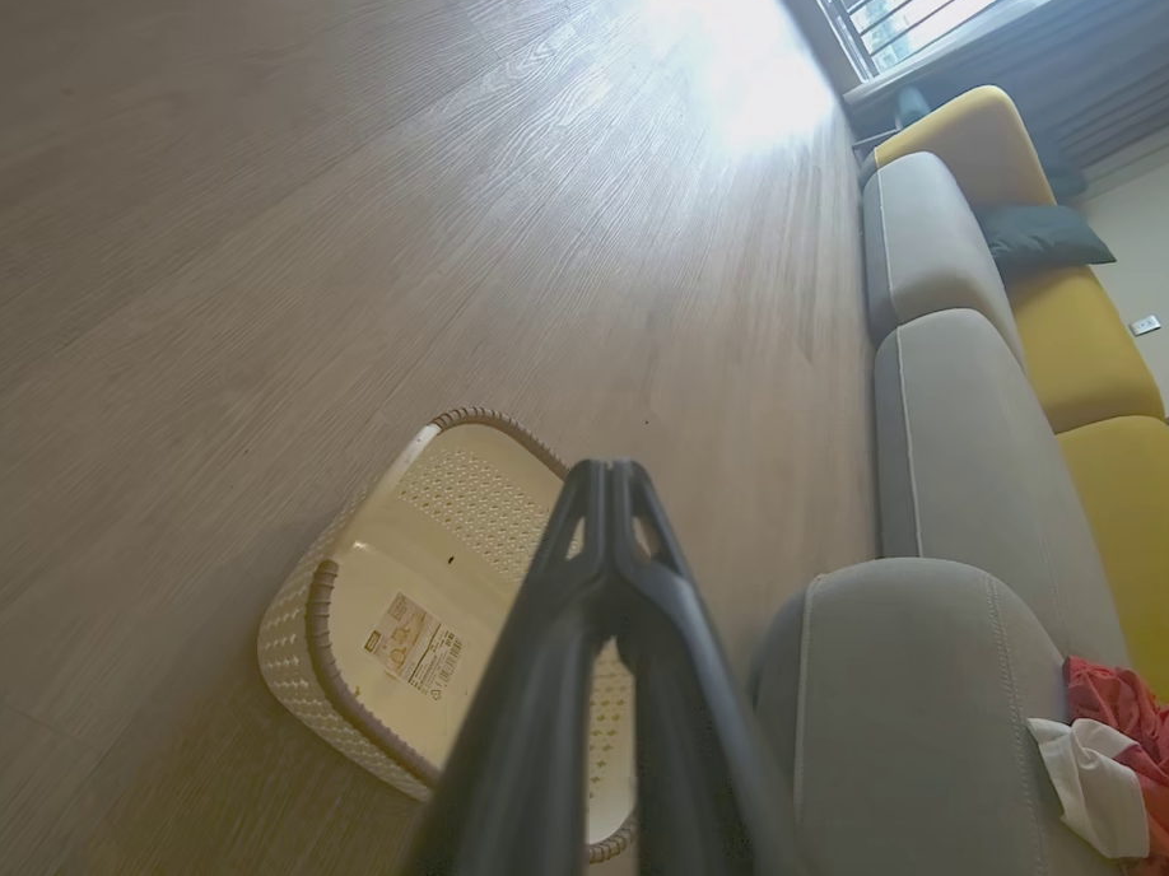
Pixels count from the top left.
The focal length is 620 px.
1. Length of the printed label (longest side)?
76 mm.
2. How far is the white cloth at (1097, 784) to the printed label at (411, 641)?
595 mm.
